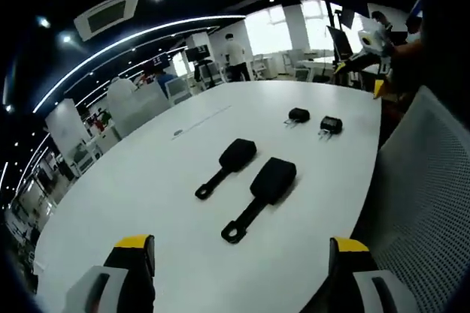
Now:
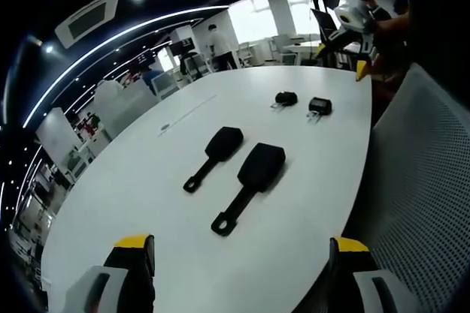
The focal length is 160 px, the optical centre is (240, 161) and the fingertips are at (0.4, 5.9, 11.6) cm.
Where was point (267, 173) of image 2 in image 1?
[278, 186]
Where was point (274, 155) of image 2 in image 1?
[286, 170]
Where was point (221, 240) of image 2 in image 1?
[230, 247]
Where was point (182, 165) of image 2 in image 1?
[193, 171]
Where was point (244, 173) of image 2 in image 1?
[256, 185]
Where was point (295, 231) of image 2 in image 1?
[303, 243]
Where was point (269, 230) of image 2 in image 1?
[278, 240]
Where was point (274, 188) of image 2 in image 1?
[284, 201]
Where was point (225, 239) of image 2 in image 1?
[234, 246]
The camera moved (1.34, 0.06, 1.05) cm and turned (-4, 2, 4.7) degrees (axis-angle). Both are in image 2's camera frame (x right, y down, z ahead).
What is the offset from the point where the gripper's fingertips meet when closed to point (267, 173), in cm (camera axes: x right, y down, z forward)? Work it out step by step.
Same point in image 1: (278, 186)
Lens distortion: small
With the camera's turn undone = (278, 186) rotated by (4, -2, -4.7) degrees = (273, 172)
Shift in x = 273 - 267 = 6 px, too small to triangulate
Depth by eye: about 22.2 cm
Right of the camera = (x - centre x) * depth / focal length = (267 - 240) * 22.2 / 160 = 3.7 cm
Down from the camera = (y - centre y) * depth / focal length = (173 - 161) * 22.2 / 160 = 1.7 cm
Offset = (right, down, depth) - fingertips = (3.7, 1.7, 22.2) - (0.4, 5.9, 11.6) = (3.3, -4.2, 10.6) cm
Between the fingers? no
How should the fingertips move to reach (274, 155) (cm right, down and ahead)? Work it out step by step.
Same point in image 1: (286, 170)
Lens distortion: small
With the camera's turn undone = (286, 170) rotated by (4, -2, -4.7) degrees = (280, 155)
Shift in x = 280 - 274 = 6 px, too small to triangulate
Depth by eye: about 23.2 cm
Right of the camera = (x - centre x) * depth / focal length = (274 - 240) * 23.2 / 160 = 4.9 cm
Down from the camera = (y - centre y) * depth / focal length = (155 - 161) * 23.2 / 160 = -0.9 cm
Offset = (right, down, depth) - fingertips = (4.9, -0.9, 23.2) - (0.4, 5.9, 11.6) = (4.5, -6.8, 11.6) cm
Between the fingers? no
